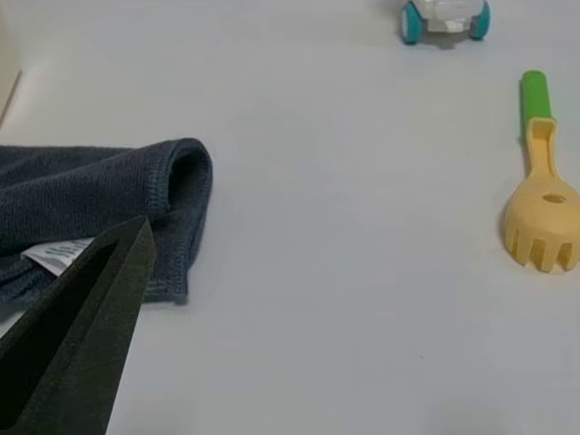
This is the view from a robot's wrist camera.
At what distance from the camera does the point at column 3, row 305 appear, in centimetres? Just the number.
28.0
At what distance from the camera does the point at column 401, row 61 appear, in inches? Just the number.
17.8
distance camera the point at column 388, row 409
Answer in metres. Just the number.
0.229
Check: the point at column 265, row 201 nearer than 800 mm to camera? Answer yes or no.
yes
